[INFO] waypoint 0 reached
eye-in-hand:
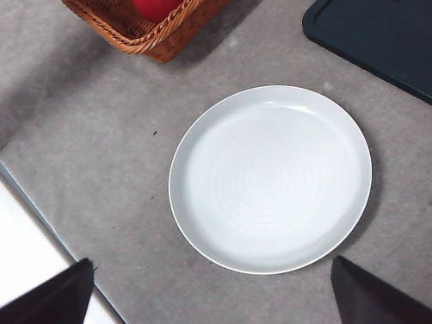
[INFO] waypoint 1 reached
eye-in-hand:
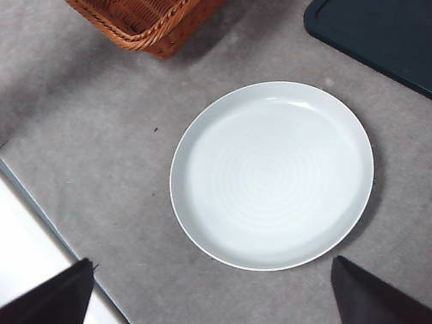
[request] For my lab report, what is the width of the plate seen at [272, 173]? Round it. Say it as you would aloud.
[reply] Nineteen centimetres
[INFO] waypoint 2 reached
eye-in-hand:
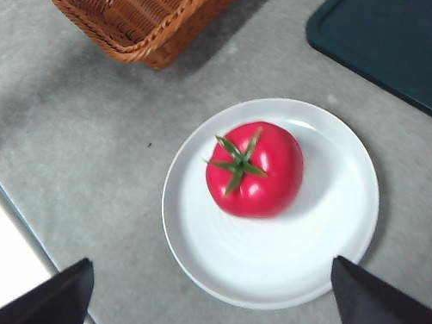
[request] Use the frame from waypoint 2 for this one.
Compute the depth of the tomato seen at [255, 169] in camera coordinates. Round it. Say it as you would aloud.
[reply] Twenty-nine centimetres
